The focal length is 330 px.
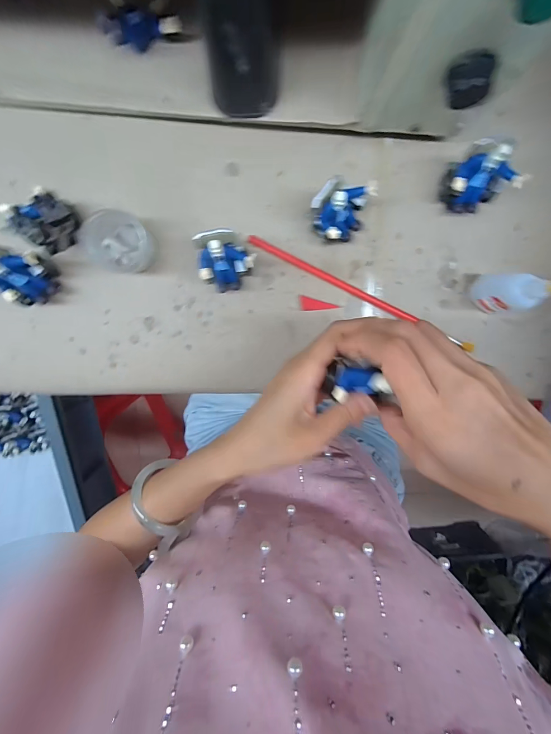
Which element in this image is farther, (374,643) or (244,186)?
(244,186)

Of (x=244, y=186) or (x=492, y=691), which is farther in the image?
(x=244, y=186)

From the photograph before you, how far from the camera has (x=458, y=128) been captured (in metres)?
0.292

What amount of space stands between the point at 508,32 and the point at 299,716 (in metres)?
0.397

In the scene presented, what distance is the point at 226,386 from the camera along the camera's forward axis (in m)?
0.359

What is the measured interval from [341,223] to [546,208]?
21.6cm

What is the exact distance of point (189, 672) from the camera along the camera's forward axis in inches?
6.63

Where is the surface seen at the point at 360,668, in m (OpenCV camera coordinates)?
(0.045, 0.160, 0.173)

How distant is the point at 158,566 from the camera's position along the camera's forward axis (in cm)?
24.2

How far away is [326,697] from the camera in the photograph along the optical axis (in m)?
0.159

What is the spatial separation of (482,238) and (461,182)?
2.82 inches

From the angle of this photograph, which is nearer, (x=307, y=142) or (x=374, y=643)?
(x=374, y=643)

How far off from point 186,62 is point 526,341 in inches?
16.98

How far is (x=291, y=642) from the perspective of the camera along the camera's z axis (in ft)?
0.586

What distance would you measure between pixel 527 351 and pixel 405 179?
0.735 ft

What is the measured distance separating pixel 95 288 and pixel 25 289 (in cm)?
5.9

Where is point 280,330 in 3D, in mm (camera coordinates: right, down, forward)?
(6, -39, 350)

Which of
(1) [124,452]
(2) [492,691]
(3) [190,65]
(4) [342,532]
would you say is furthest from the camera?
(1) [124,452]

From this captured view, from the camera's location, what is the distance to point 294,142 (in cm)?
31.8

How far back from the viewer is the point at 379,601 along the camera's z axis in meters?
0.203

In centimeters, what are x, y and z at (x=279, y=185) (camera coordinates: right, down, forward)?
(0.4, -18.2, 32.6)

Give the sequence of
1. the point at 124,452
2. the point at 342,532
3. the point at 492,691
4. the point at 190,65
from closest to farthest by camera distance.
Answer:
the point at 492,691, the point at 342,532, the point at 190,65, the point at 124,452

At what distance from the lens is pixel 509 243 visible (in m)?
0.336
